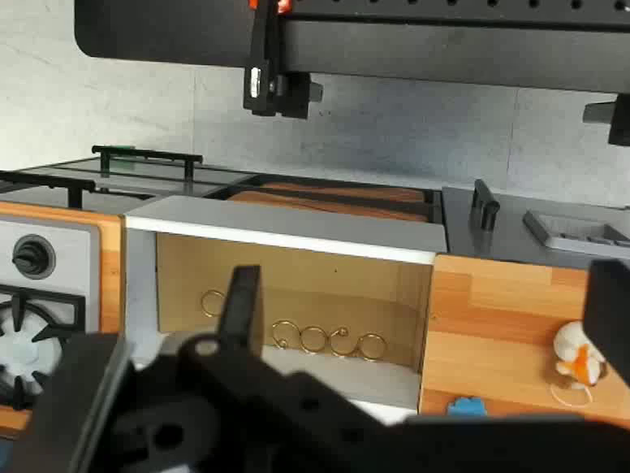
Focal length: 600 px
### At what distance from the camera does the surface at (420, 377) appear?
Estimated at 63.8 centimetres.

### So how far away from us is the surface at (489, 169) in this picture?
It's roughly 110.7 centimetres from the lens.

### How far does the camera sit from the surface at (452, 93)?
109.2 centimetres or so.

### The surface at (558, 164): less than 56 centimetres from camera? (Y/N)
N

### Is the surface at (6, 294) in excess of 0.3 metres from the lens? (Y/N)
Y

